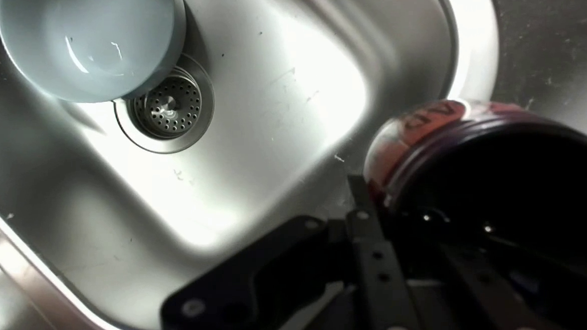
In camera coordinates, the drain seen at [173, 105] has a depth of 423 mm.
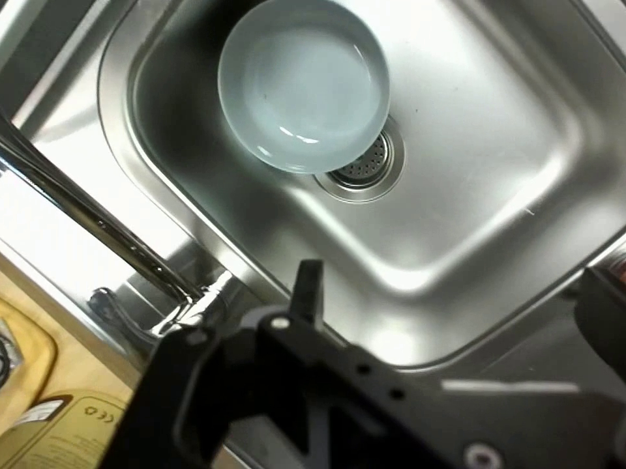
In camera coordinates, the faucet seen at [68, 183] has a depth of 360 mm.
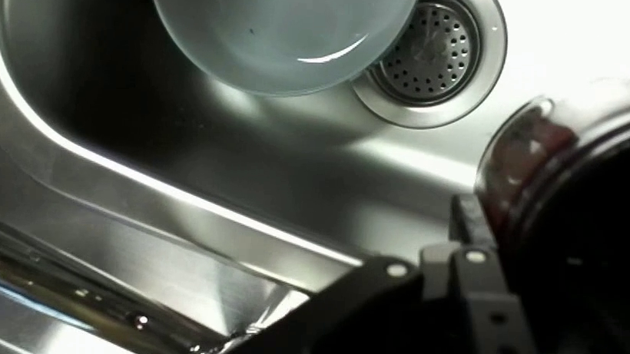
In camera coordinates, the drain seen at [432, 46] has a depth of 392 mm.
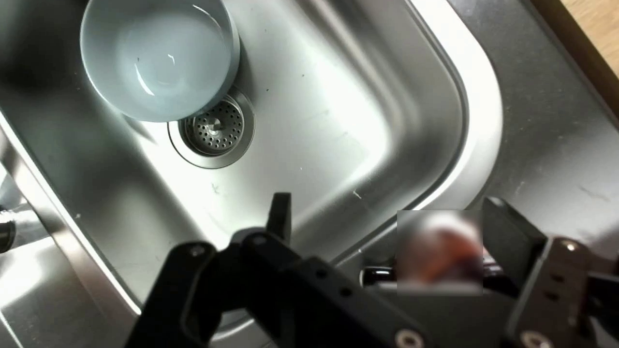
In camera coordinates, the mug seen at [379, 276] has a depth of 276 mm.
